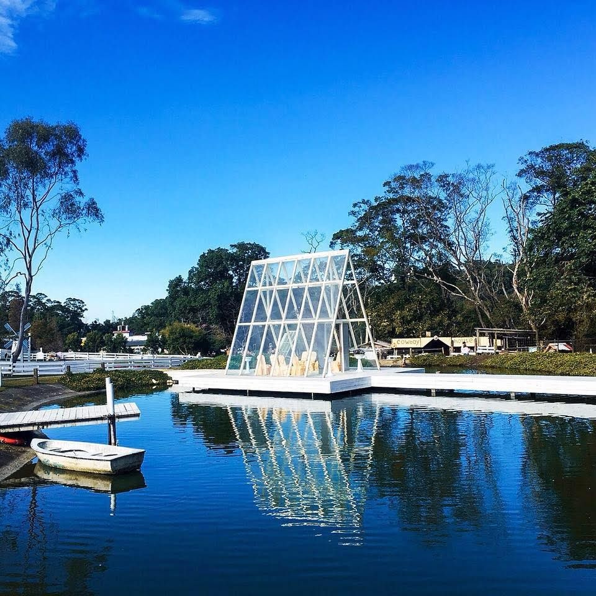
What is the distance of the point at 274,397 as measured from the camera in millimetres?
25484

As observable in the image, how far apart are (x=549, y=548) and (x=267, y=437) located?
952 cm

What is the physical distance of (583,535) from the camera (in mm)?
8617

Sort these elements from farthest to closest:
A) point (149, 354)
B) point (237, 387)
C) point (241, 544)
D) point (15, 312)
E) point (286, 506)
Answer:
point (15, 312) > point (149, 354) > point (237, 387) > point (286, 506) > point (241, 544)

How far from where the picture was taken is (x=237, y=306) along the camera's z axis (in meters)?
65.4

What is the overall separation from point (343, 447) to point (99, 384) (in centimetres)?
1931

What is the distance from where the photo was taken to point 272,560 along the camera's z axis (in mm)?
8109

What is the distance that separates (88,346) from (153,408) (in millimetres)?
46016

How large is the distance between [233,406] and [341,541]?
14.9 meters

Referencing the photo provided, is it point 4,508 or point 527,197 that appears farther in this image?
point 527,197

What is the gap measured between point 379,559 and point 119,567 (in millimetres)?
3531

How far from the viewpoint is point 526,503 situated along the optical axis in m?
10.1

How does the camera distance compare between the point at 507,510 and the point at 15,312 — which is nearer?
the point at 507,510

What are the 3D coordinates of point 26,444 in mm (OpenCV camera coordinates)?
(-7547, 4080, 16609)

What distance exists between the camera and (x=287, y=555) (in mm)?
8273

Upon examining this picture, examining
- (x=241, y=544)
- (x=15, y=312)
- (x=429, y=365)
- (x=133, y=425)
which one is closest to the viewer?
(x=241, y=544)

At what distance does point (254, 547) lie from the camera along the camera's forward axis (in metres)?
8.64

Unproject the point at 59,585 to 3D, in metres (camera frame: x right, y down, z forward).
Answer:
(-3.06, 3.69, 7.67)

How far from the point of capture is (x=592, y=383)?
848 inches

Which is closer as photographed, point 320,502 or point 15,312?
point 320,502

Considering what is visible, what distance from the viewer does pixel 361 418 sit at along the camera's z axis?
1938 cm

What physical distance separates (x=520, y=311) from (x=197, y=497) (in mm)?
42712

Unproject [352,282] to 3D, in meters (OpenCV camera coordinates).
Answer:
(2.57, -0.72, 28.31)
